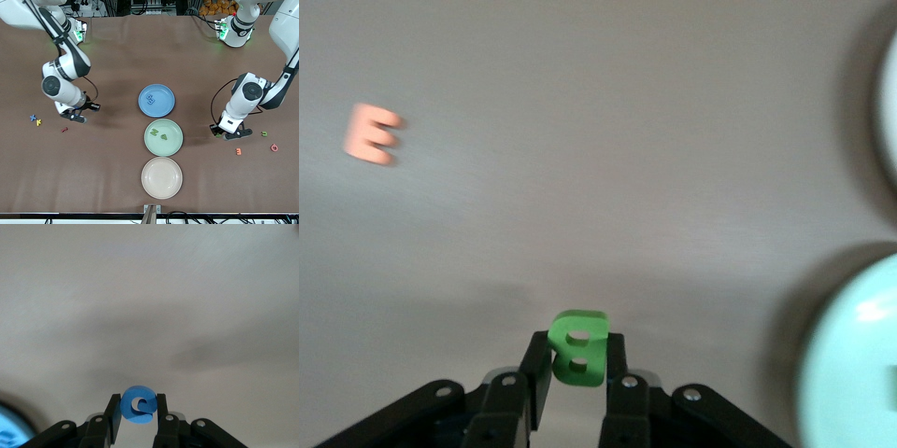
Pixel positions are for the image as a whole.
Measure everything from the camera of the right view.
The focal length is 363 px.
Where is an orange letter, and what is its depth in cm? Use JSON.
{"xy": [371, 133], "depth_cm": 21.0}
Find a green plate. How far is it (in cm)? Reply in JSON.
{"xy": [850, 365], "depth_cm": 23.3}
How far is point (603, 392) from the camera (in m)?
0.226
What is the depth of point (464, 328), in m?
0.218
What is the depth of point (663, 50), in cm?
23.5
